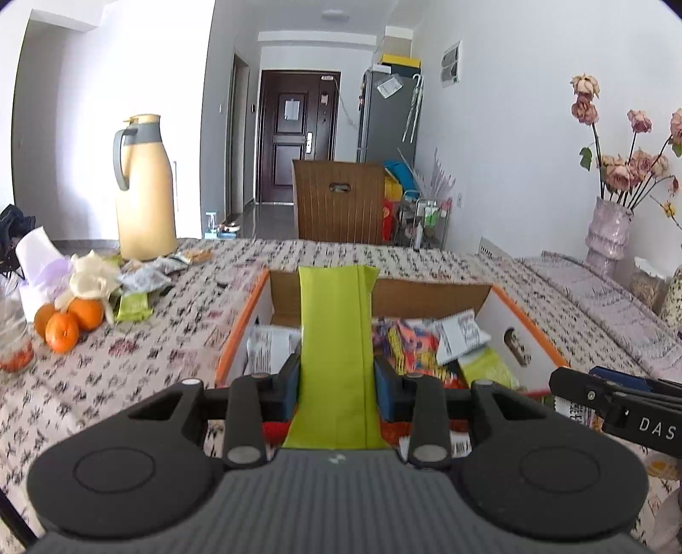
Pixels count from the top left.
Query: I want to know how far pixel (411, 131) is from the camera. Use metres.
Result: 2.84 m
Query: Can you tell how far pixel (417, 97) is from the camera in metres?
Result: 2.68 m
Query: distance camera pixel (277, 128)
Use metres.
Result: 4.30 m
